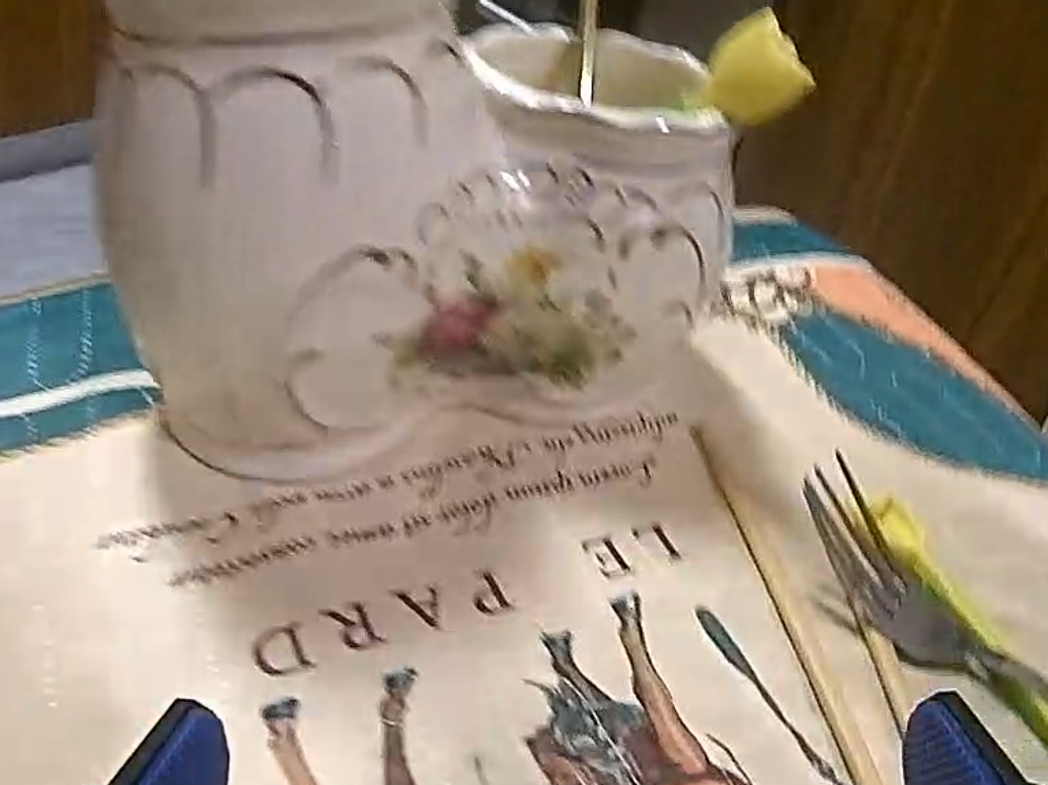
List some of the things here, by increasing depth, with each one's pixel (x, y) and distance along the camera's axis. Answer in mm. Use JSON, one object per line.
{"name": "yellow green plastic utensil", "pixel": [757, 75], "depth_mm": 181}
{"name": "white ceramic utensil holder", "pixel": [636, 183], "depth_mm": 192}

